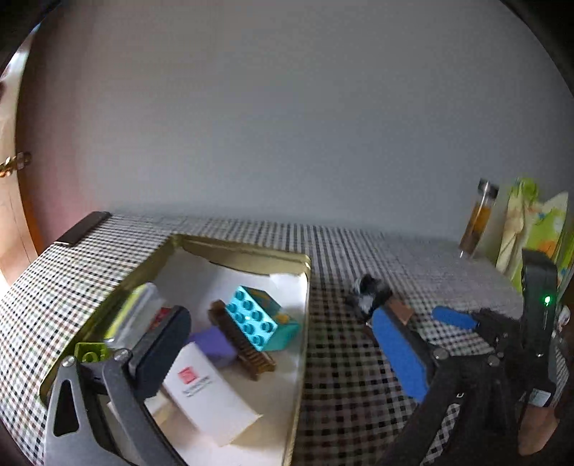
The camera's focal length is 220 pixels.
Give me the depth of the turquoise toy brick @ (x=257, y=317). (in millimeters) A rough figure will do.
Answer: around 177 millimeters
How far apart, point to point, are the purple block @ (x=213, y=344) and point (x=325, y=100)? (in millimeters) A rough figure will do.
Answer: around 430 millimeters
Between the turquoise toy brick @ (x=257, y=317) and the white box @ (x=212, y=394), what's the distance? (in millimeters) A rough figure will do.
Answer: around 76 millimeters
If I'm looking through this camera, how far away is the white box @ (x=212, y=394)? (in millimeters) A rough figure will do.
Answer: around 120 millimeters
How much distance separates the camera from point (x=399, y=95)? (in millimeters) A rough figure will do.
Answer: around 330 millimeters
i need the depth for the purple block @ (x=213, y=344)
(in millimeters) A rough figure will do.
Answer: around 173 millimeters
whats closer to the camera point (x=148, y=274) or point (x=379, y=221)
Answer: point (x=148, y=274)
